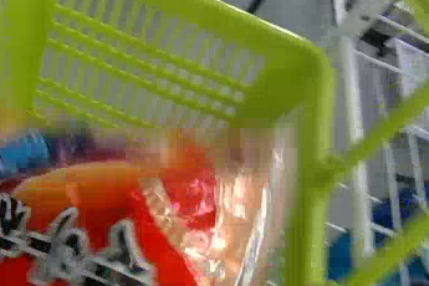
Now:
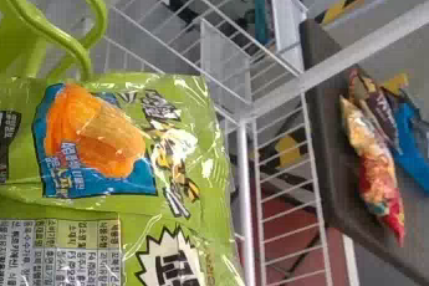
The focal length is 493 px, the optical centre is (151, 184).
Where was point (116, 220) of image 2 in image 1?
out of view
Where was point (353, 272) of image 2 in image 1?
out of view
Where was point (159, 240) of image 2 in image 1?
out of view
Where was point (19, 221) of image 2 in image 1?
out of view
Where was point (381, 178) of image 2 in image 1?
out of view
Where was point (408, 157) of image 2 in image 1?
out of view
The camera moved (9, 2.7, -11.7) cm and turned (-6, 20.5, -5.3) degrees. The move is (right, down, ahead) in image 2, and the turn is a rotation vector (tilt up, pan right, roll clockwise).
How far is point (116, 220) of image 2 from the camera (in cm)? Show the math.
In image 1: out of view, so can't triangulate
Estimated depth ≈ 19.7 cm
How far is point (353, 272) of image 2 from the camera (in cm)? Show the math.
In image 1: out of view, so can't triangulate
Estimated depth ≈ 269.7 cm
